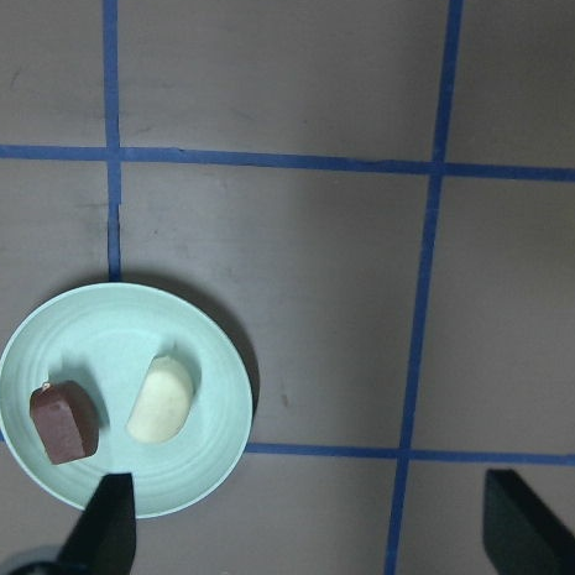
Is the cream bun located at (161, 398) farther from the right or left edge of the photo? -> Right.
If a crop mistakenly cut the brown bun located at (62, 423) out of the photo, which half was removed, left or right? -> Left.
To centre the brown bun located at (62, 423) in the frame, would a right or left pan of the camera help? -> Left.
